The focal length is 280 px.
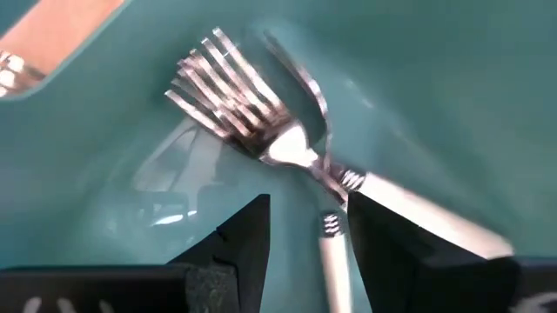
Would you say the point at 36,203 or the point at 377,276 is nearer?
the point at 377,276

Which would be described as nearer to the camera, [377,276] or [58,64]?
[377,276]

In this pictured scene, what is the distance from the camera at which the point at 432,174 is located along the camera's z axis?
0.429 ft

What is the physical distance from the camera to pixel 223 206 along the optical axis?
0.122 metres

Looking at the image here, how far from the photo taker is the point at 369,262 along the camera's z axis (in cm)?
8.4

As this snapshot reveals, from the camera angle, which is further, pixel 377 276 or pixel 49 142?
pixel 49 142

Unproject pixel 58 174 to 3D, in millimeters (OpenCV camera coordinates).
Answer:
(-91, 7, 113)

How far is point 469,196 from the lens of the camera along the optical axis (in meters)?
0.131

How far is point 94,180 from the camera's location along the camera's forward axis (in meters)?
0.120

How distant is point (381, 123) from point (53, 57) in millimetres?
143

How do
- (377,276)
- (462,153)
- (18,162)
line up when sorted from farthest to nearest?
(462,153), (18,162), (377,276)

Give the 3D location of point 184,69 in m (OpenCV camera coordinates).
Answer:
(-0.041, -0.036, 0.117)

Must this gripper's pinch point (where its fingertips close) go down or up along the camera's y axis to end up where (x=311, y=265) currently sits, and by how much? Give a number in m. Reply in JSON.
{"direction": "down", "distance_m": 0.029}

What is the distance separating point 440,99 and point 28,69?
0.575 feet

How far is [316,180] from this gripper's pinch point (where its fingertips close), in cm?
1.6

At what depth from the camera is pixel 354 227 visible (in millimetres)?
96

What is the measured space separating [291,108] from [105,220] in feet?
0.307

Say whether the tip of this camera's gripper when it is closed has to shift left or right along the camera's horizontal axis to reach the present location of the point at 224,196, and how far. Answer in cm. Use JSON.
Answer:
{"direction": "left", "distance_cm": 3.6}

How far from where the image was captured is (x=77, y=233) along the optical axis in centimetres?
11.6

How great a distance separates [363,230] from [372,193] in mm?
40

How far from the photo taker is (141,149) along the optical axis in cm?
12.3

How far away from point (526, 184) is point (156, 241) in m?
0.164

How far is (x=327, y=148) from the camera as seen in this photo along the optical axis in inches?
4.93

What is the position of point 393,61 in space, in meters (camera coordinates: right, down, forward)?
(0.050, -0.043, 0.127)

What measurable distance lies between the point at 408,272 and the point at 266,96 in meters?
0.083

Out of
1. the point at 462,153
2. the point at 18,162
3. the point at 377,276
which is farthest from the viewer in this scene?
the point at 462,153

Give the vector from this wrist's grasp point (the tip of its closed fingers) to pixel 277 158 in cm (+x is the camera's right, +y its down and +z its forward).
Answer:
(-1.3, -1.8, 0.9)
